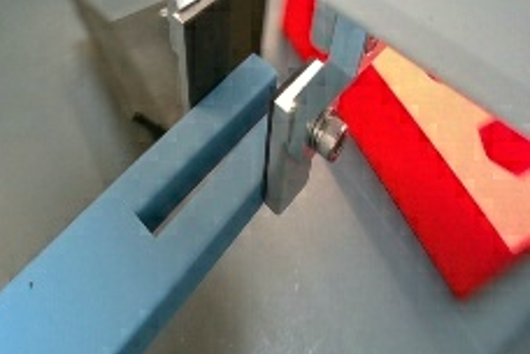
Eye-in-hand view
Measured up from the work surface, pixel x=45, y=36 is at 0.00 m.
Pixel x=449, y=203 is 0.04 m above the work surface.
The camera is 0.21 m above the work surface.
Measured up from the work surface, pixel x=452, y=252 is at 0.02 m.
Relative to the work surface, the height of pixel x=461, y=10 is 0.17 m.
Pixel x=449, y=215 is 0.03 m above the work surface.
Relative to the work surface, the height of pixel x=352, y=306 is 0.00 m.
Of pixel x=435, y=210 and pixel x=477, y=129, pixel x=477, y=129 is higher.
